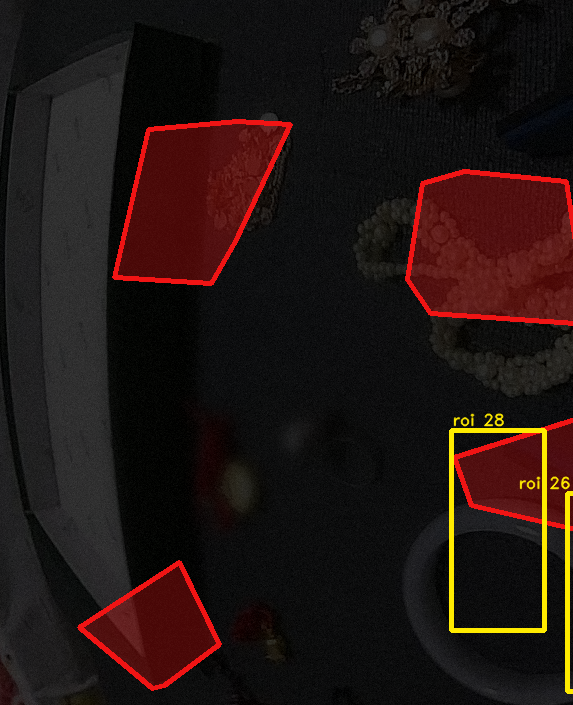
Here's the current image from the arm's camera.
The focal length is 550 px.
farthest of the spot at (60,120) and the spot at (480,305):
spot at (60,120)
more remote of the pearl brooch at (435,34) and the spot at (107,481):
spot at (107,481)
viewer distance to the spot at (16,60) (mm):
458
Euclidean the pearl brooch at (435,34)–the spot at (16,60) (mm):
524
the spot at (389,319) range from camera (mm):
151
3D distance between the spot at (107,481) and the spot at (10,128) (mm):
245
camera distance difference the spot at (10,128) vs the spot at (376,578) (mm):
154
